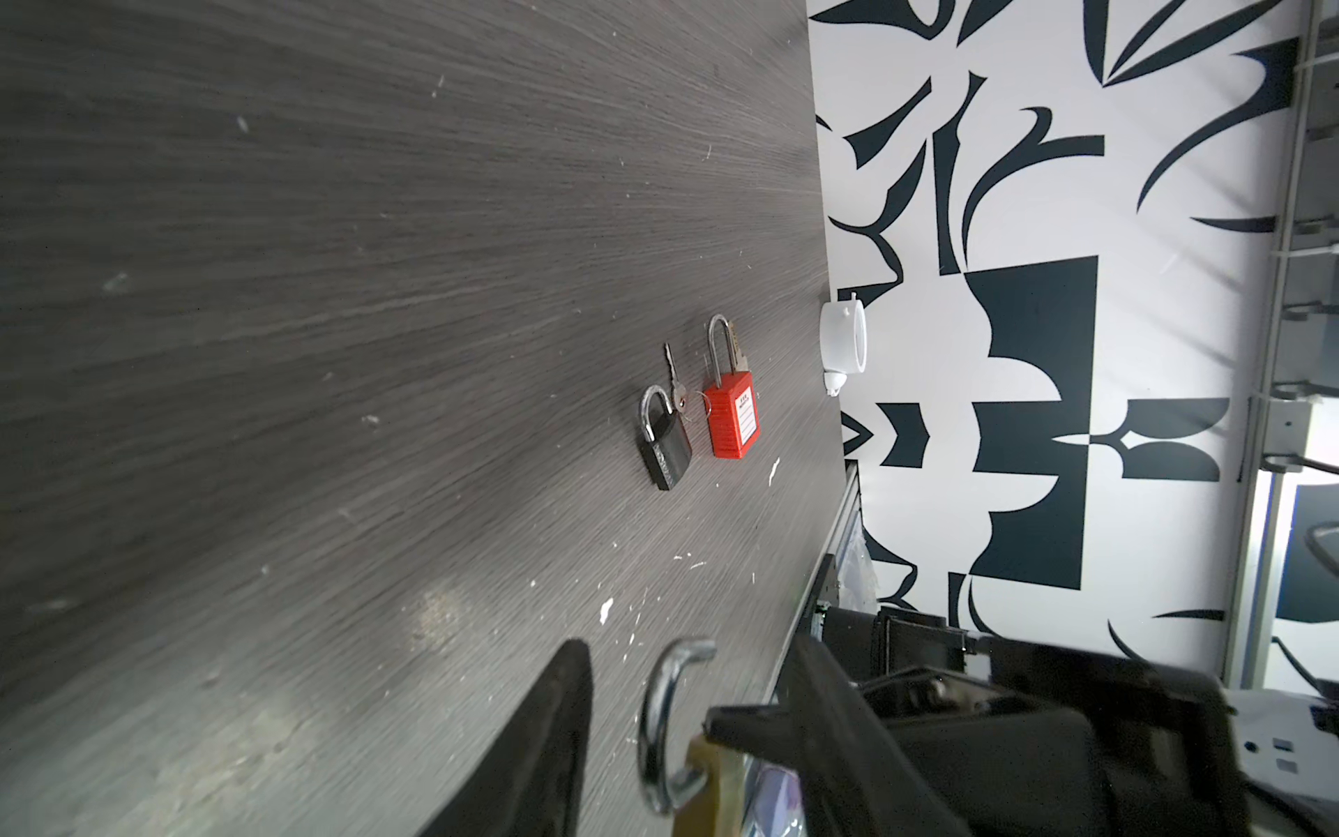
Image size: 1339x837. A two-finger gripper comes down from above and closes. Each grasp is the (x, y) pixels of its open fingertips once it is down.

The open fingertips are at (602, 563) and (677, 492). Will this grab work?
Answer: No

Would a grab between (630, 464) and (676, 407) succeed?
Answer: Yes

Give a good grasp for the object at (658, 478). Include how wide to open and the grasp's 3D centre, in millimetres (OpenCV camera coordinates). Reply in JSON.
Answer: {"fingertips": [[621, 492], [686, 398]], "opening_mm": 77, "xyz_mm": [-15, 20, 252]}

